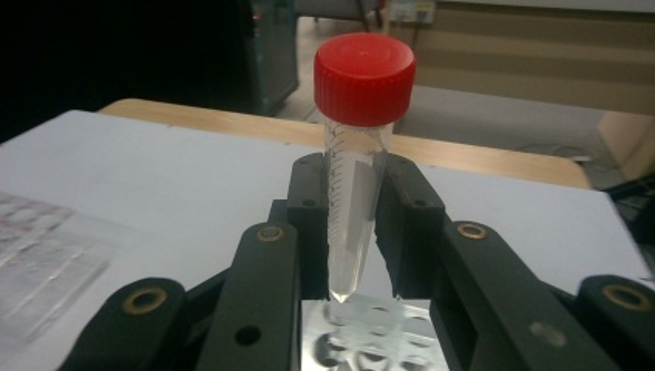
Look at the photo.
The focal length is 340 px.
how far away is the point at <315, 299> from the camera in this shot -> ~8.4 centimeters
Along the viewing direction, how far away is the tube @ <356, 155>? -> ~7.8 centimeters
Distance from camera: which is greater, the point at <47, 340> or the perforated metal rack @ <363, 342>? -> the point at <47, 340>
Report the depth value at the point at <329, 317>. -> ~19.4 centimeters
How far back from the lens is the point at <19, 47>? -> ~83.6 centimeters
